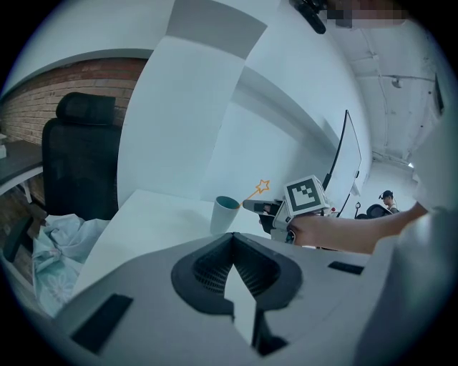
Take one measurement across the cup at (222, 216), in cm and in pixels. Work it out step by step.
Real size ≈ 6.7 cm
Edge pixels: (212, 212), (233, 221)
Size in pixels = √((233 - 212)² + (221 - 212)²) = 23 px
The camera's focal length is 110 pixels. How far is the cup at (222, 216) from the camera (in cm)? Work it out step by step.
Depth = focal length × real size / size in pixels = 110 × 6.7 / 23 = 32.0 cm
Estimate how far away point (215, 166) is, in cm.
66.9
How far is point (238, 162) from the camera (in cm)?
70.9
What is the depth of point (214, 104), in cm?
38.9
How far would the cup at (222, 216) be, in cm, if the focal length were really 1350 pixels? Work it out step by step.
Depth = focal length × real size / size in pixels = 1350 × 6.7 / 23 = 393.3 cm
